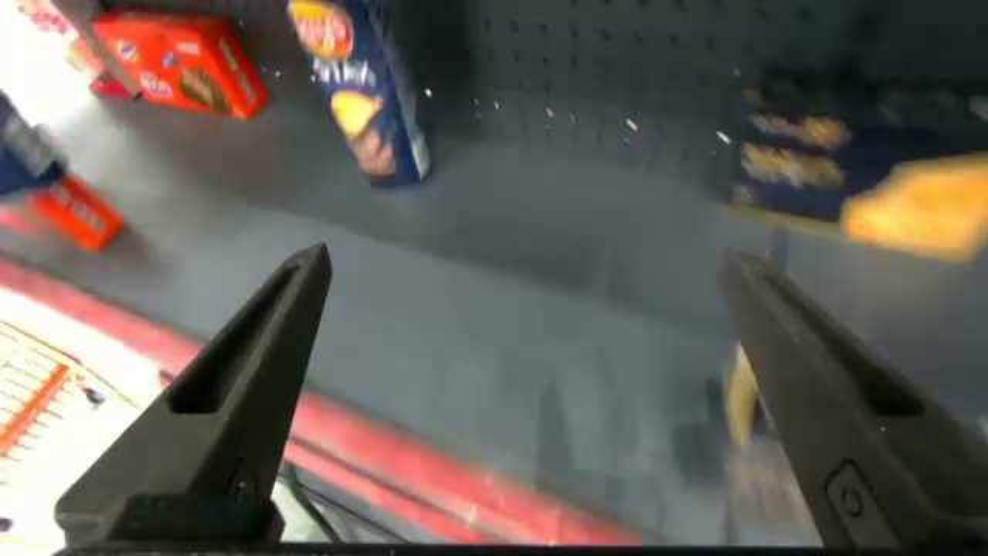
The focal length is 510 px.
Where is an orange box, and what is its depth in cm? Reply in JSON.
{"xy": [176, 51], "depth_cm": 53.1}
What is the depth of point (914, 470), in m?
0.066
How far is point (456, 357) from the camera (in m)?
0.367
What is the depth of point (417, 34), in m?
0.442
